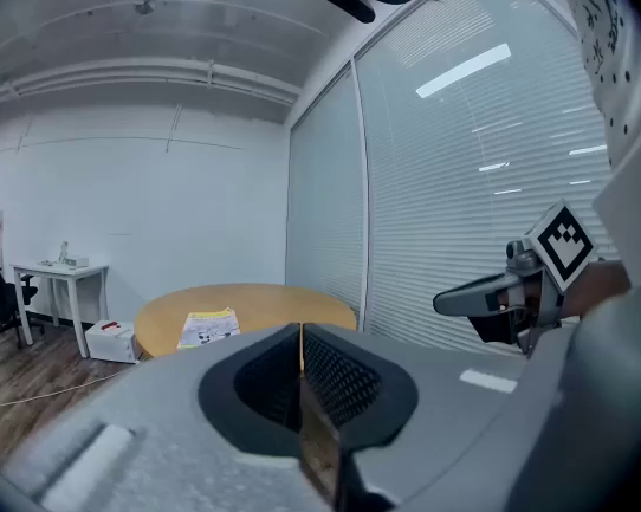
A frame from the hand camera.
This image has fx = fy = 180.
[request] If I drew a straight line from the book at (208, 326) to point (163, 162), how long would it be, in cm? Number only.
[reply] 196.4
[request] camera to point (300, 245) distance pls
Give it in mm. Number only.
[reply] 1585
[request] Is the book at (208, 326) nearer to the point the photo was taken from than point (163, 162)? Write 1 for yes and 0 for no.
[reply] 1
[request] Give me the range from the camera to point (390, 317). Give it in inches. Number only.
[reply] 31.6
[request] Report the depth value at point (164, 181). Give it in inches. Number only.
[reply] 53.9
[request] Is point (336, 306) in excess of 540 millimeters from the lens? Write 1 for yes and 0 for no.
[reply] 1
